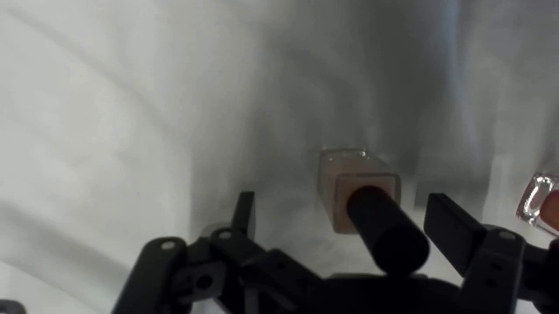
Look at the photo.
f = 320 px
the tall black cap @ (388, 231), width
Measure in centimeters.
1.6 centimeters
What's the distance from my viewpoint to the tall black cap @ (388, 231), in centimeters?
9.3 centimeters
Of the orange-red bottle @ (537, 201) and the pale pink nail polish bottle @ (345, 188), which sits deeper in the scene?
the orange-red bottle
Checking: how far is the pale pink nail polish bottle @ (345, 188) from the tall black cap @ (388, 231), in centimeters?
3.4 centimeters
